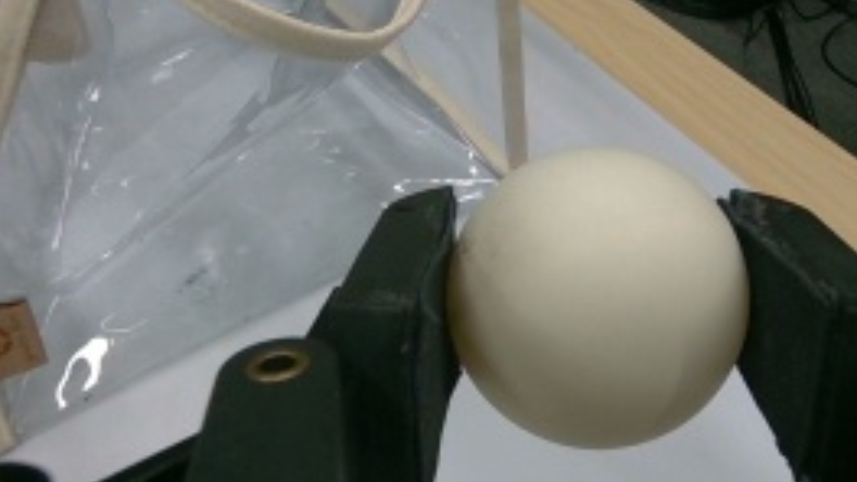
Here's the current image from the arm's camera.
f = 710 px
How wide does the white ball measure?
a: 37 mm
b: 20 mm
-> a
Report the depth value at the white ball.
a: 149 mm
b: 82 mm
-> b
Let me know the depth of the bag.
a: 397 mm
b: 126 mm
c: 224 mm
-> a
